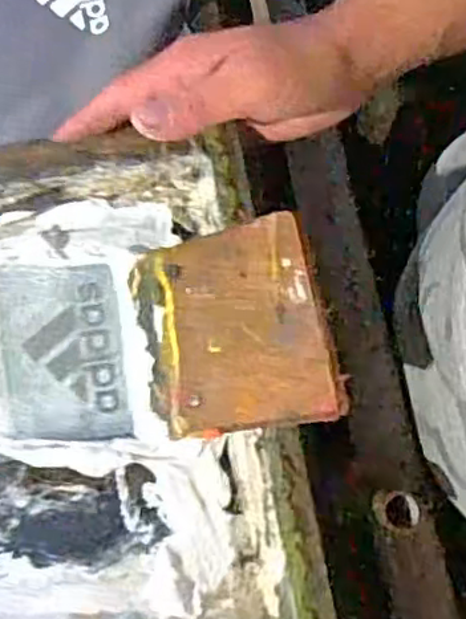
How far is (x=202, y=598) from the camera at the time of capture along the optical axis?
16.66 inches

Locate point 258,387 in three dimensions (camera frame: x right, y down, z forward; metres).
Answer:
(0.011, 0.038, 0.394)

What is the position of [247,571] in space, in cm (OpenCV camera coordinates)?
(0.6, 13.9, 43.5)

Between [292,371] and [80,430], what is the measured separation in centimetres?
12.4

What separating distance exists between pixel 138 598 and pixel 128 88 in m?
0.272

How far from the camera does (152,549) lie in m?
0.421

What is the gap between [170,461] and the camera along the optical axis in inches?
17.02

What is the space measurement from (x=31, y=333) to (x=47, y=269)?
0.038m

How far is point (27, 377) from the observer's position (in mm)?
422

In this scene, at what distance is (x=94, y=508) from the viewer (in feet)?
1.370

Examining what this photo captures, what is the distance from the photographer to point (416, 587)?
51.5 centimetres

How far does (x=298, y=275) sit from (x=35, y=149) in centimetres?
15.8

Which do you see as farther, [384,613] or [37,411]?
[384,613]

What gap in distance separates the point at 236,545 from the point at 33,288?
0.589 feet

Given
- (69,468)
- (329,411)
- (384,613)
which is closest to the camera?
(329,411)

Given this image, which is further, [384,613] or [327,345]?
[384,613]

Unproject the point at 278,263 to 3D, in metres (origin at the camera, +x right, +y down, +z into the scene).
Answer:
(0.022, -0.024, 0.388)

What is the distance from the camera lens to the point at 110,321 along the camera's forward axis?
0.440 m

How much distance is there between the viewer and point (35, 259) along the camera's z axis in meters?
0.434

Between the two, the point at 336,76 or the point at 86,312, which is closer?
the point at 336,76

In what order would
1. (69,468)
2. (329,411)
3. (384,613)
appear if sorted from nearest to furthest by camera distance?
(329,411) < (69,468) < (384,613)

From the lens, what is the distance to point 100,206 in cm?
44.7

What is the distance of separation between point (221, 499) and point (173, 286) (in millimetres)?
119
